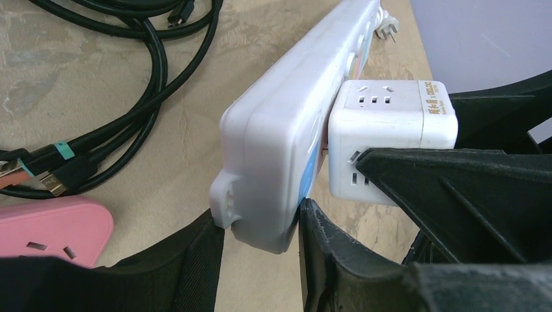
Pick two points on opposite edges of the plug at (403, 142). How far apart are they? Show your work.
Physical size ≈ 5.6 cm
Edge pixels: (328, 142), (454, 143)
Apparent size = √((454 - 328)² + (143 - 142)²) = 126 px
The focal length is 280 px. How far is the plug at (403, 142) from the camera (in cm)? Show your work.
Distance = focal length · physical size / apparent size = 280 · 5.6 / 126 = 12.4 cm
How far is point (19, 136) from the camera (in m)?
0.154
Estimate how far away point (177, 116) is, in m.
0.212
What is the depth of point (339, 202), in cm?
32.8
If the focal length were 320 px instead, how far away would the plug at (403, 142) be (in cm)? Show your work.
Distance = focal length · physical size / apparent size = 320 · 5.6 / 126 = 14.2 cm
